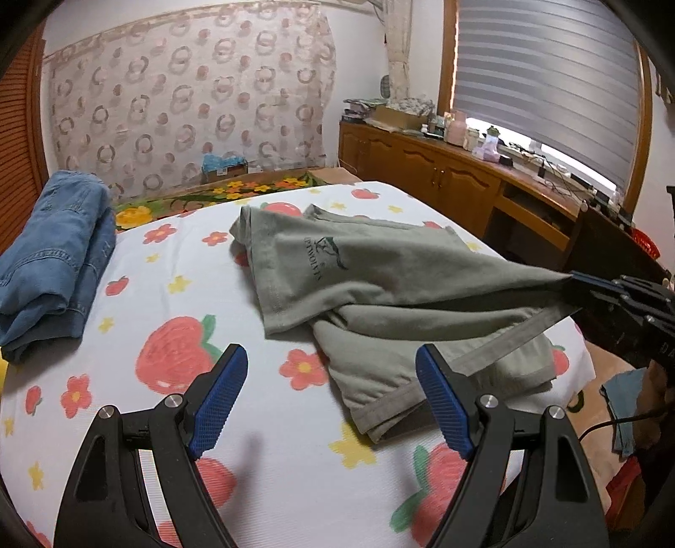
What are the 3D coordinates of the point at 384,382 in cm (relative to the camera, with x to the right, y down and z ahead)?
(3.3, 6.1, 15.2)

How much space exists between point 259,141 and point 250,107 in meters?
0.285

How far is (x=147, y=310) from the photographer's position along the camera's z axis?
0.204 meters

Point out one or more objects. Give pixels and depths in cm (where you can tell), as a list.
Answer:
- hem band [397, 405]
- pants [380, 287]: 20.2 cm
- bed [126, 309]: 20.1 cm

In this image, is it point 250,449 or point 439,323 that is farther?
point 439,323

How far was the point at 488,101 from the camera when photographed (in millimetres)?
1179

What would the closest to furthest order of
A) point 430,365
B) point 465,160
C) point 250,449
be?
point 430,365
point 250,449
point 465,160

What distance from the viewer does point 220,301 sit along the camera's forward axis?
0.729 feet

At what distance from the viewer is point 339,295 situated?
20.0 centimetres

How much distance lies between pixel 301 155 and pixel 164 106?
117.4 cm

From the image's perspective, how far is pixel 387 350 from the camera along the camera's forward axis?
0.565ft

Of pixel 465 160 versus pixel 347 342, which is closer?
pixel 347 342

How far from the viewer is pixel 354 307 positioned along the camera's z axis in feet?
0.640

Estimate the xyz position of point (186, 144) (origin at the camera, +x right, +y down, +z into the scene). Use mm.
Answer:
(-1038, -1002, 1472)

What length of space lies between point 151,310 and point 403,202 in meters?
0.400

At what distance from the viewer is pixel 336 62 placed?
1540mm

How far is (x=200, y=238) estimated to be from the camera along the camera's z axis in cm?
30.3

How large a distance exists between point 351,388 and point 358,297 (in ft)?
0.240
